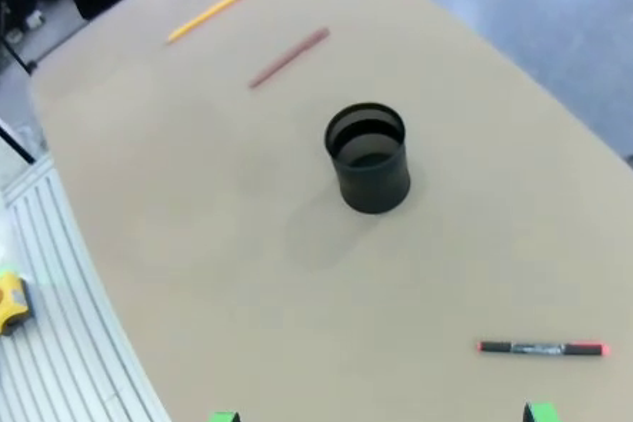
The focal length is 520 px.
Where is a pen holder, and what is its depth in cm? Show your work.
Location: (366, 135)
Endpoints: (362, 103), (371, 213)
Size in pixels = sqrt((371 - 362)**2 + (213 - 103)**2) = 110 px
Actual size ~ 12.0 cm
Depth = focal length * actual size / size in pixels = 520 * 12.0 / 110 = 56.7 cm
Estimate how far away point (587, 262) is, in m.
0.53
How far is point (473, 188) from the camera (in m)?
0.58
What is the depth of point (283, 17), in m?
0.72
